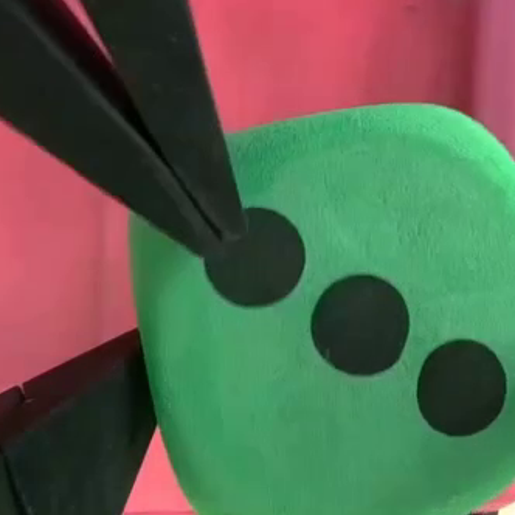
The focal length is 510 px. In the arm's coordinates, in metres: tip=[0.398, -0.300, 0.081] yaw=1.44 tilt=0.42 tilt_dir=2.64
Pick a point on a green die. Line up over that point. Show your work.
Green die: pixel (354, 326)
Where the gripper would land: (370, 347)
Offset right in the picture ≈ -0.008 m
Offset up in the picture ≈ 0.007 m
Picture right, in the arm's axes = (cos(yaw), sin(yaw)) = (cos(1.44), sin(1.44)) = (0.130, 0.991)
Picture up, in the arm's axes = (-sin(yaw), cos(yaw)) = (-0.991, 0.130)
Move = offset right · picture right + offset up · picture up = -0.008 · (0.130, 0.991) + 0.007 · (-0.991, 0.130) = (-0.008, -0.007) m
Goal = tip + move = (0.398, -0.300) + (-0.008, -0.007) = (0.390, -0.307) m
Distance to move = √((-0.008)² + (-0.007)²) = 0.011 m
Lined up before moving (within 0.02 m)? 0.011 < 0.02, so yes
